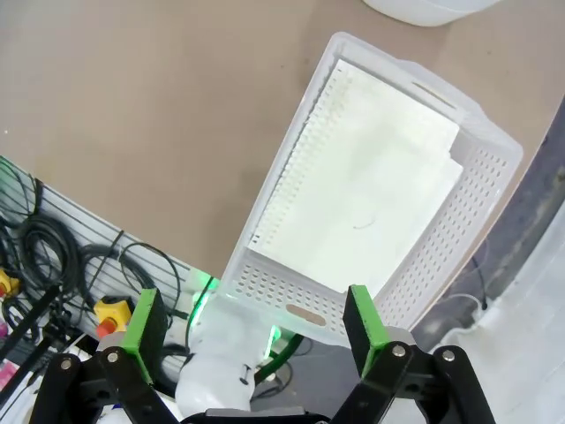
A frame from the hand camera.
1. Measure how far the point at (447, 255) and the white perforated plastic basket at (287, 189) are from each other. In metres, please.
0.189 metres
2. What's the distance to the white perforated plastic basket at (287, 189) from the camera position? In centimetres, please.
35.6 centimetres
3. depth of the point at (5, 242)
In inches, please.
23.6 inches
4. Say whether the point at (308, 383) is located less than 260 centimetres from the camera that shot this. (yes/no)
yes
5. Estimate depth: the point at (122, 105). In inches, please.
13.3 inches
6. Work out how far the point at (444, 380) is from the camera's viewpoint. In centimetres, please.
8.1 centimetres
